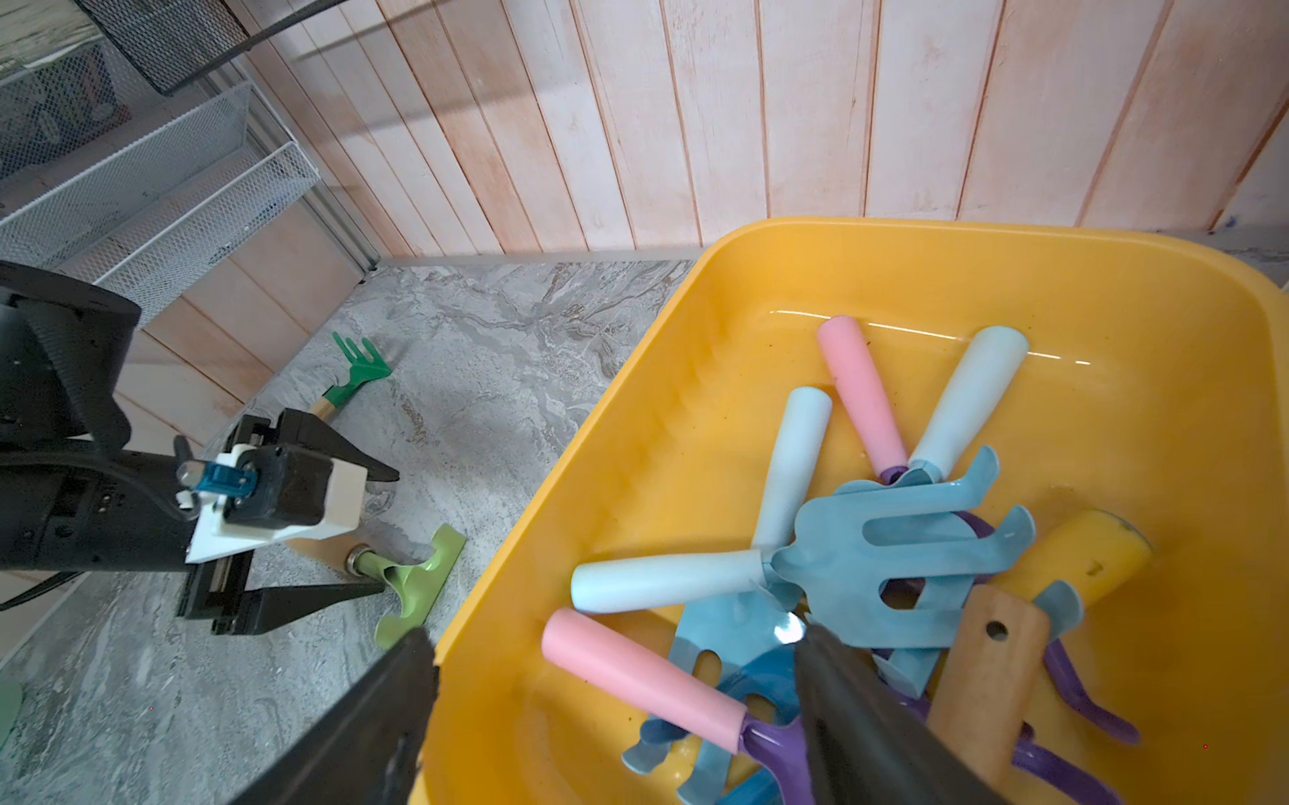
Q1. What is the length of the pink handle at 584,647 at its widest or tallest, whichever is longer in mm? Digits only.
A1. 99

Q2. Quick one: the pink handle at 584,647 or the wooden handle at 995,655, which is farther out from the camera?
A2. pink handle

